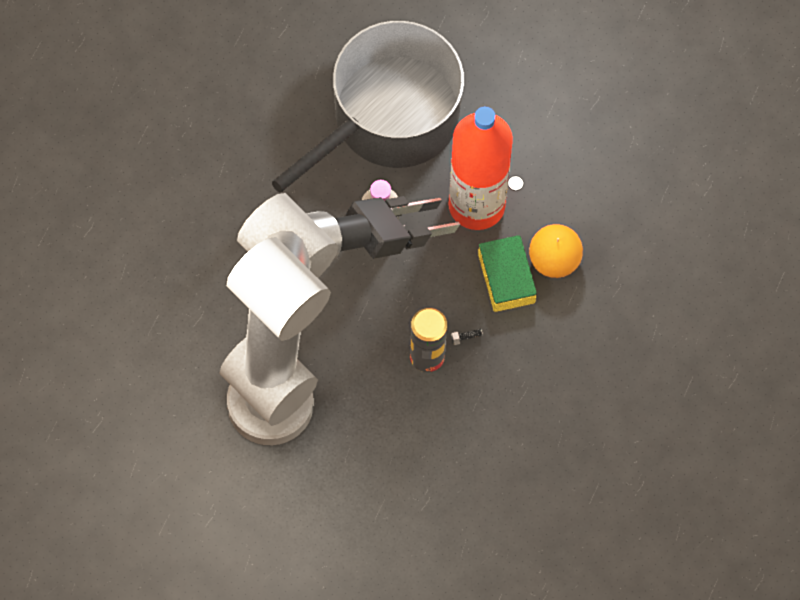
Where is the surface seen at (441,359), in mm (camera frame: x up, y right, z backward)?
(-89, 62, -4778)

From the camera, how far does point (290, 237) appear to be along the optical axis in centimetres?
446.4

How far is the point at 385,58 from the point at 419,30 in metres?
0.110

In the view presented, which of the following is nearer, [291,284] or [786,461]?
[291,284]

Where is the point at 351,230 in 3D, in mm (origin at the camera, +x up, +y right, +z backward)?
(100, -70, -4577)

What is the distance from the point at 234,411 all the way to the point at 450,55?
65.6cm

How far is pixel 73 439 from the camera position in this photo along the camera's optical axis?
187.17 inches

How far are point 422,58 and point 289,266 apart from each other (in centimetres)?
72.3

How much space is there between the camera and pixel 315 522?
4.710 m

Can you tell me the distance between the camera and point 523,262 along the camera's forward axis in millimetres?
4834

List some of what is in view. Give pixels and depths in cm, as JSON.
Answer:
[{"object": "pot", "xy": [391, 98], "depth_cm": 497.5}, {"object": "can", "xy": [428, 339], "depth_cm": 468.2}]

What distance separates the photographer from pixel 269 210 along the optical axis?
4493mm

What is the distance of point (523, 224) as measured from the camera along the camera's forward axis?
4900 millimetres

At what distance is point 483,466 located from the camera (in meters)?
4.747

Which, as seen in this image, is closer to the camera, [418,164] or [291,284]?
[291,284]

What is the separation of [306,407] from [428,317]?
0.758 ft

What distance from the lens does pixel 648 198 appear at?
16.142 ft
